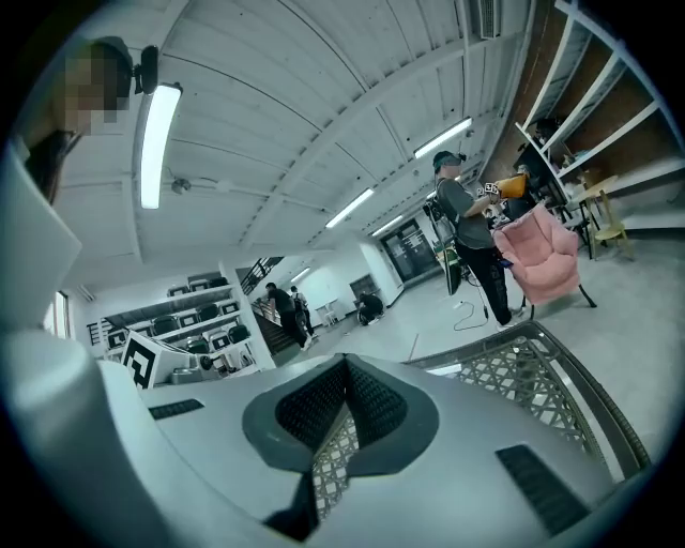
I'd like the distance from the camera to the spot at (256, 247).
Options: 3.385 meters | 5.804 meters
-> 3.385 meters
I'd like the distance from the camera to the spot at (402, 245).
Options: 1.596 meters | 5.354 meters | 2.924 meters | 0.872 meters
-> 5.354 meters
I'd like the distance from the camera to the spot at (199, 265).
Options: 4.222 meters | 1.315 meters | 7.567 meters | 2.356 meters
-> 2.356 meters
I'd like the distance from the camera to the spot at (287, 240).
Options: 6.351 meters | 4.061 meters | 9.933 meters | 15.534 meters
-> 4.061 meters
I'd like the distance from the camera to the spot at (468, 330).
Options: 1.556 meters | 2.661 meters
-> 1.556 meters
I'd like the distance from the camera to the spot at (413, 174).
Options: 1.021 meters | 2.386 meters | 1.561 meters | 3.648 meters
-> 3.648 meters
